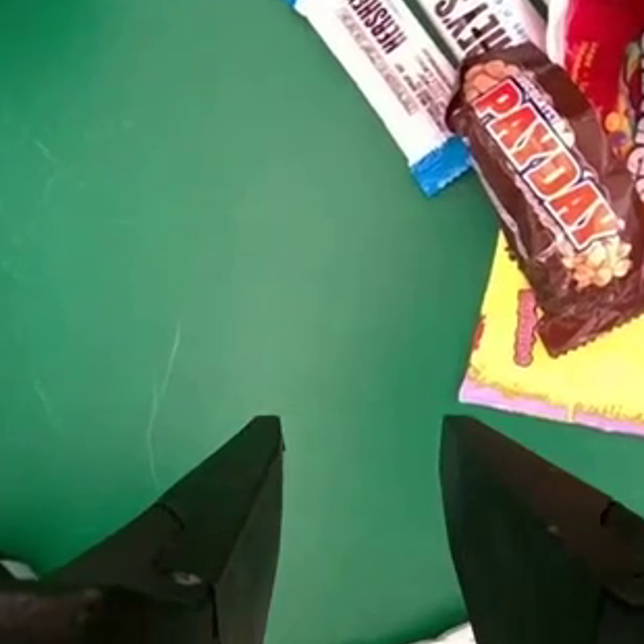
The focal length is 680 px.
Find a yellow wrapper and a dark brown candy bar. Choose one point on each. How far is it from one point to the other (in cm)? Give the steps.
Yellow wrapper: at (638, 385), depth ≈ 21.4 cm
Dark brown candy bar: at (555, 177), depth ≈ 19.3 cm
Offset in the image plane ≈ 7.1 cm
Depth offset = 21.4 - 19.3 = 2.1 cm
Total distance = √(offset in the image plane² + depth offset²) = √(7.1² + 2.1²) = 7.4 cm
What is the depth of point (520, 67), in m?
0.20
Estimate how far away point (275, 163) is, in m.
0.25
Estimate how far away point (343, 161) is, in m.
0.24
